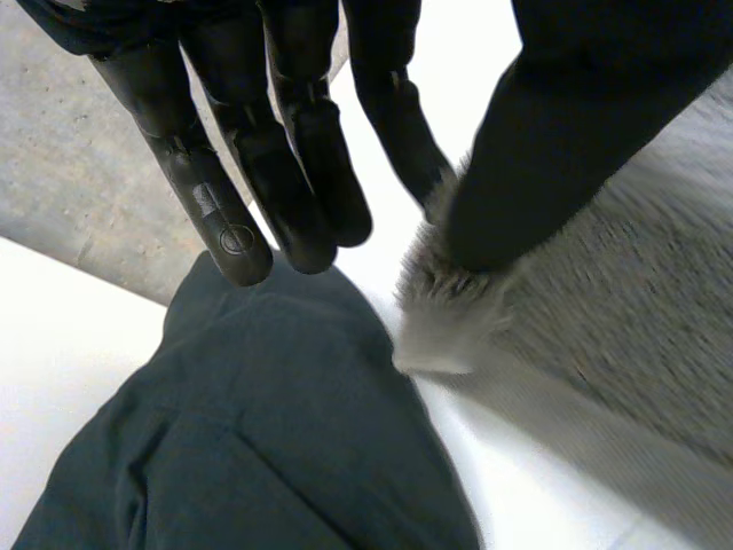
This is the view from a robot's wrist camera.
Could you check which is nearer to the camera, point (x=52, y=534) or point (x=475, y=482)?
Point (x=475, y=482), it seems.

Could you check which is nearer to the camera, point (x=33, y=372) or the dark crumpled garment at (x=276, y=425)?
The dark crumpled garment at (x=276, y=425), it seems.

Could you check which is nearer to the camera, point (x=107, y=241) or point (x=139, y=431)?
Point (x=139, y=431), it seems.

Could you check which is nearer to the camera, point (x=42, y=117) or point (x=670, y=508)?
Point (x=670, y=508), it seems.

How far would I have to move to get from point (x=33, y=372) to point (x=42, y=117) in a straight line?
They're about 276mm apart.

